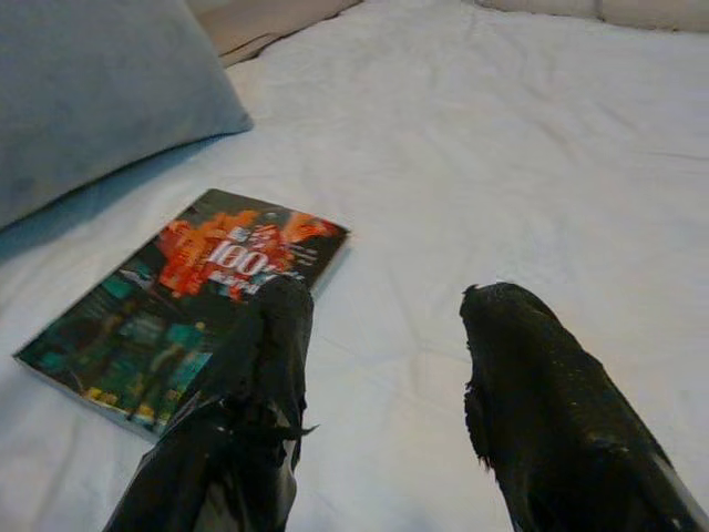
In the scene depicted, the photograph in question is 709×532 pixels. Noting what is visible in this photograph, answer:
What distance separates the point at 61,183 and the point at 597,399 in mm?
408

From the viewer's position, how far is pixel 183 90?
41.8 cm

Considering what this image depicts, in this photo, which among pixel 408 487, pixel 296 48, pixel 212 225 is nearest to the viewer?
pixel 408 487

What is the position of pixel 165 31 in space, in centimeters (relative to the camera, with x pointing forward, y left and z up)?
(39.5, 16.6, 20.8)

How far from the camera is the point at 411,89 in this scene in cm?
60.6

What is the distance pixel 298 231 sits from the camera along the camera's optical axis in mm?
359

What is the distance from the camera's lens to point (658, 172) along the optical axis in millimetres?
484

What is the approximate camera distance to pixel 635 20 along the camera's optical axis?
85.9 centimetres

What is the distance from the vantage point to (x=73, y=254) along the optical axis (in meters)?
0.355

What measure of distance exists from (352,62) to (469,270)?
0.443 metres

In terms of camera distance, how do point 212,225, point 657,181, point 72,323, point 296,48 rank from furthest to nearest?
point 296,48, point 657,181, point 212,225, point 72,323

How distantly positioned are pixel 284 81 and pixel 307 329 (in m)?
0.584

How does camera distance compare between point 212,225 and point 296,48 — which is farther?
point 296,48

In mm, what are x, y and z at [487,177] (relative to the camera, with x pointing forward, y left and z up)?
(462, -140, 91)

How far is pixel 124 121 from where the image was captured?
38.1 centimetres

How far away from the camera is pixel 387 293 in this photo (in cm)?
34.1

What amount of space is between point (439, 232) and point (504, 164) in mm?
147

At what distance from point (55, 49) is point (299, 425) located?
1.249 ft

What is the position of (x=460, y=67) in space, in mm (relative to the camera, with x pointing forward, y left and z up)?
(669, -162, 299)

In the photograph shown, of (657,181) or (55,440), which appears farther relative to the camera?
(657,181)

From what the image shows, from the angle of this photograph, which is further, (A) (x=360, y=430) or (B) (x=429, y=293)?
(B) (x=429, y=293)

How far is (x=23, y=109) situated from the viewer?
1.048 ft

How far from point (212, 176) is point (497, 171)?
11.53 inches
